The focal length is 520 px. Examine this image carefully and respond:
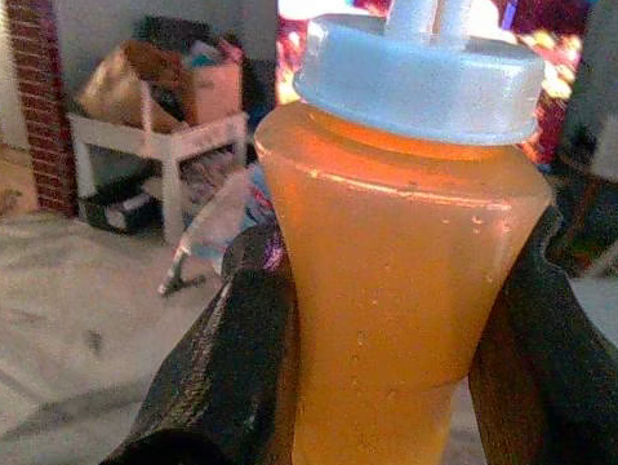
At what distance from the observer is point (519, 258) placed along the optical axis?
7.5 centimetres

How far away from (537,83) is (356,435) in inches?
2.35

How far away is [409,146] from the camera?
65 millimetres

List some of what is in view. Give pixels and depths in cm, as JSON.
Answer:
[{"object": "orange squeeze bottle", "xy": [401, 292], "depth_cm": 6.9}]

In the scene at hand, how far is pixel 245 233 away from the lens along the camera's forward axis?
0.090 meters

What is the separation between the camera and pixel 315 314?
2.98 inches

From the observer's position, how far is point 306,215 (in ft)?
0.226

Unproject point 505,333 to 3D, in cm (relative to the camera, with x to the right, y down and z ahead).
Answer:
(2.7, 1.4, 7.1)

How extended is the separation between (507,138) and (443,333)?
0.094 feet

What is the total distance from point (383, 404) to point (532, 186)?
0.131 feet

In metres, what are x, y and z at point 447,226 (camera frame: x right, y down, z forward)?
(0.017, -0.001, 0.063)

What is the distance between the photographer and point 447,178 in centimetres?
6.3

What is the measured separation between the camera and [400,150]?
65 millimetres

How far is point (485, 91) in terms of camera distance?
60mm
